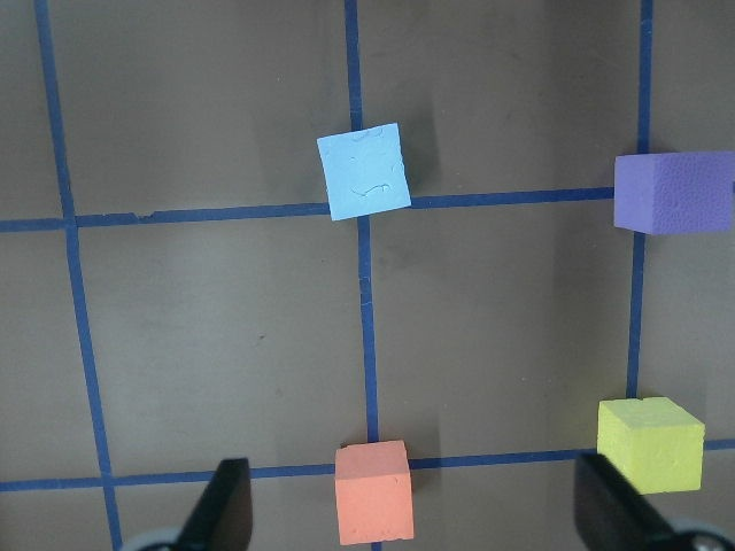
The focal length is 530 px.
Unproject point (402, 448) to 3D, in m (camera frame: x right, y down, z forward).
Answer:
(0.029, 0.153, 0.472)

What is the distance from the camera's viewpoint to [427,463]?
19.38 inches

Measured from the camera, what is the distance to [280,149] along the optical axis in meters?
0.439

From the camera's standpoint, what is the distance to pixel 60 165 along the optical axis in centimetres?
43.6

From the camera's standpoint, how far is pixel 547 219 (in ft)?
1.492

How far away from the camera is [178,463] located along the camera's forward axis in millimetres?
485

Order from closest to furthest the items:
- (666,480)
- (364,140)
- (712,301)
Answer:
(364,140)
(666,480)
(712,301)

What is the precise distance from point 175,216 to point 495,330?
29.1 cm

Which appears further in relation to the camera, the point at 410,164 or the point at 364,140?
the point at 410,164

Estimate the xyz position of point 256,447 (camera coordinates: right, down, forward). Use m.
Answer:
(-0.103, 0.156, 0.485)

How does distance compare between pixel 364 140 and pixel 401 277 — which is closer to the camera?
pixel 364 140

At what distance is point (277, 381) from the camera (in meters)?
0.474

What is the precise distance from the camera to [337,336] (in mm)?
469

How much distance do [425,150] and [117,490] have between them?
1.351 feet

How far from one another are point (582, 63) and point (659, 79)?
6.6 centimetres

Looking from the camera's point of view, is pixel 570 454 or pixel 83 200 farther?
pixel 570 454

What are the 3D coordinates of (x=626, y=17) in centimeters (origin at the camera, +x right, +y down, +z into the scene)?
(20.6, -20.7, 42.7)

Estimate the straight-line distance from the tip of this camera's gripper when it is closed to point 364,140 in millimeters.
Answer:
271

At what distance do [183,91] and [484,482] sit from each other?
1.418ft

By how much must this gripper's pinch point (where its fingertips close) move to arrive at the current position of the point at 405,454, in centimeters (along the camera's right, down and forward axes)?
(1.9, 9.7, 30.2)

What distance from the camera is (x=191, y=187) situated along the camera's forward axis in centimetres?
44.2

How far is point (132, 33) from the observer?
420mm

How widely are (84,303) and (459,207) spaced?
331mm

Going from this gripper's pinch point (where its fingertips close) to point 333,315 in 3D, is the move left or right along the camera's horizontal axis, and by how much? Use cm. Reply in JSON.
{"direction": "left", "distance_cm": 4.3}

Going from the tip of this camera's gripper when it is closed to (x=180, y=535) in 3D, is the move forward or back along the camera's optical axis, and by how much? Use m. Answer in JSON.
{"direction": "back", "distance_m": 0.048}

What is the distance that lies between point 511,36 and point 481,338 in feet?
0.826

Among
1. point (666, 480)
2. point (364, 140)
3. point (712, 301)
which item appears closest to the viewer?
point (364, 140)
